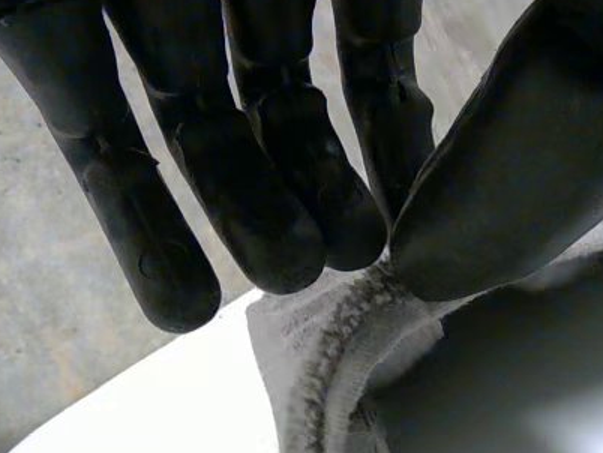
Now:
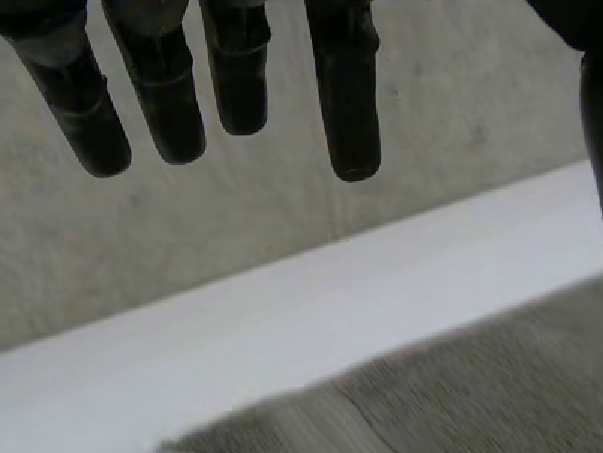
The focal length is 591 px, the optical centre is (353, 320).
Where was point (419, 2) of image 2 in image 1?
out of view
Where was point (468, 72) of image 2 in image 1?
out of view
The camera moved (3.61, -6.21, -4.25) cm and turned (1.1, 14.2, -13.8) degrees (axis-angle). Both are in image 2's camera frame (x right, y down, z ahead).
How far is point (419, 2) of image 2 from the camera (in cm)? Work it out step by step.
Same point in image 1: out of view, so can't triangulate
Depth ~ 65.6 cm
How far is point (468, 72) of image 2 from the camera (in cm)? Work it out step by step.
Same point in image 1: out of view, so can't triangulate
Depth ~ 70.9 cm
